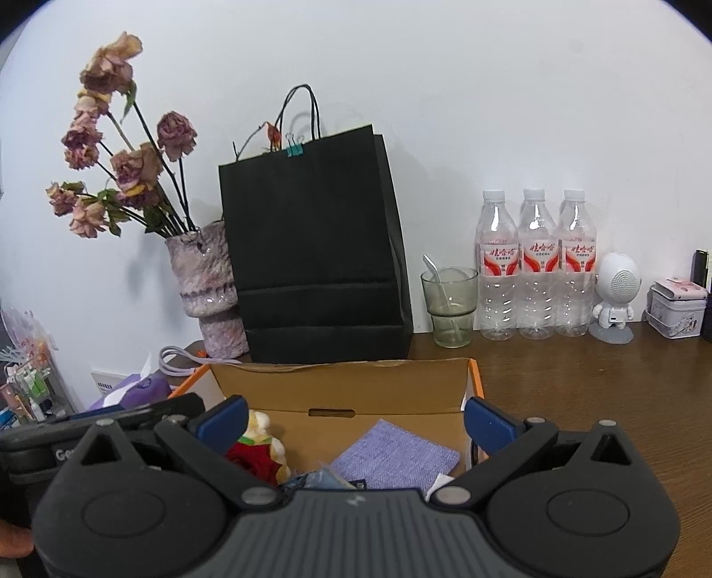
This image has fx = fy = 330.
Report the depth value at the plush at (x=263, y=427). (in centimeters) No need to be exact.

31cm

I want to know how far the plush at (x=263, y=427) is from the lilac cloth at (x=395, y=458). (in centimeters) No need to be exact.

13cm

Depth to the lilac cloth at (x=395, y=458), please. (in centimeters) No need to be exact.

29cm

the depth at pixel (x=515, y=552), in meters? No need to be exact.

0.04m

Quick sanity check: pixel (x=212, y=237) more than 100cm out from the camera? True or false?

false

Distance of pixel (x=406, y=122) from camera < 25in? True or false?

true

